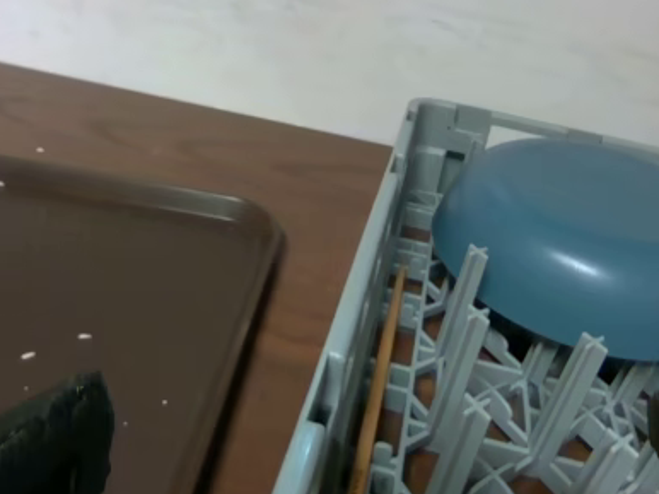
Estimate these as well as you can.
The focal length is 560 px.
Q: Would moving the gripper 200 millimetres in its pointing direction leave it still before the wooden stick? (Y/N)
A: N
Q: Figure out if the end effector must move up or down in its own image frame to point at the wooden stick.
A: down
